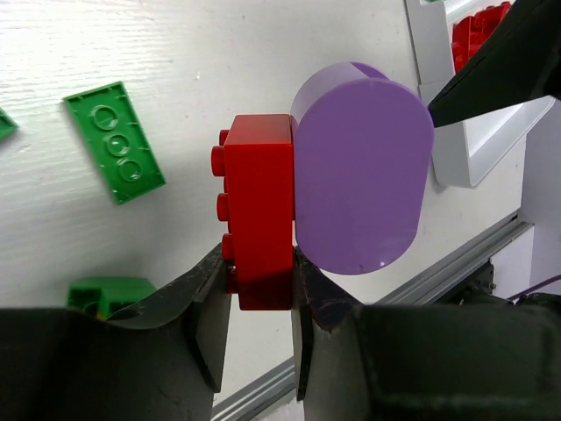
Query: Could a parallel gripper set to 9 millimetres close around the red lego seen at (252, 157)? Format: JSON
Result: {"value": false}
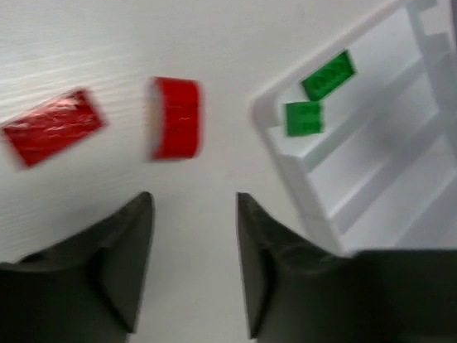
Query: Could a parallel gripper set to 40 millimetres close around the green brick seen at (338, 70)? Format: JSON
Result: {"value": true}
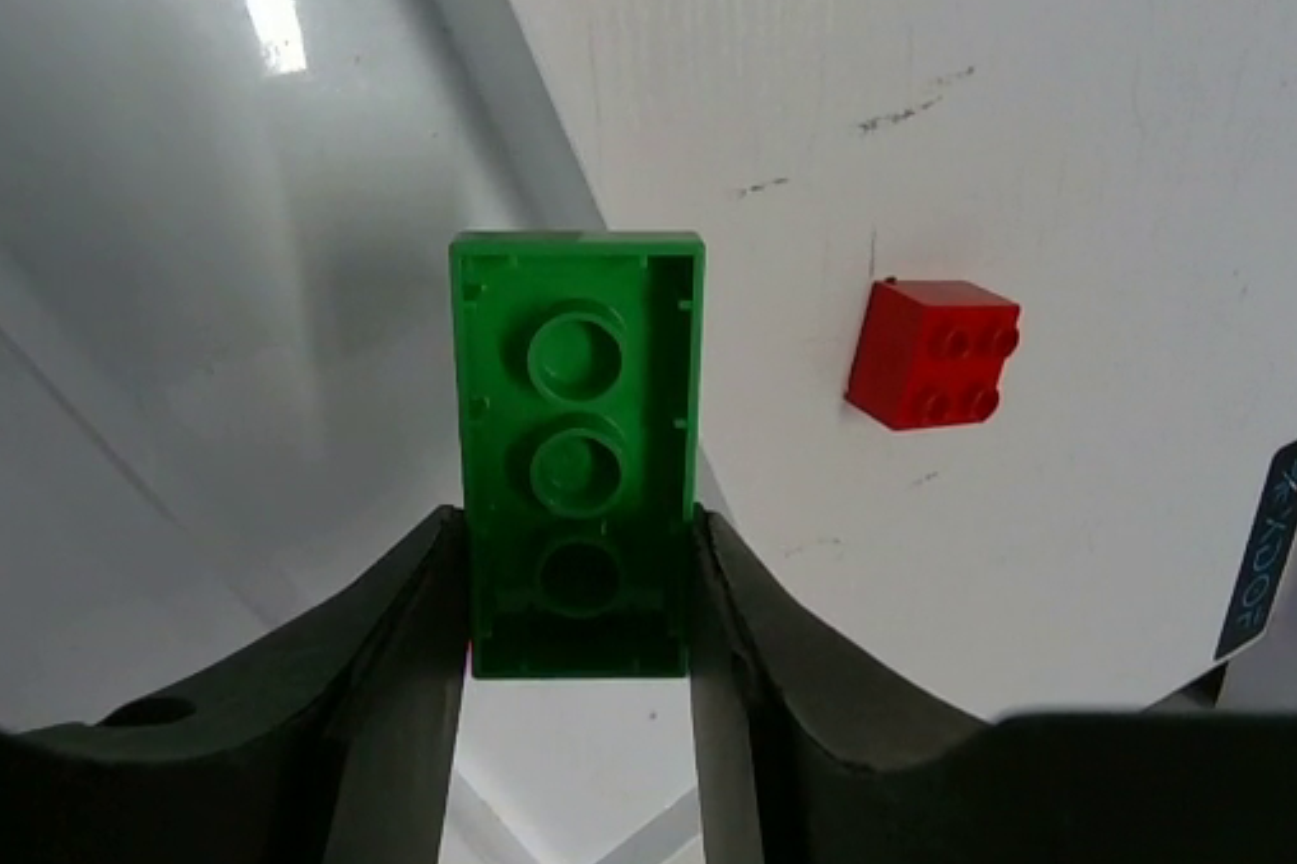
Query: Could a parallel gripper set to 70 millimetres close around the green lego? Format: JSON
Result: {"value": true}
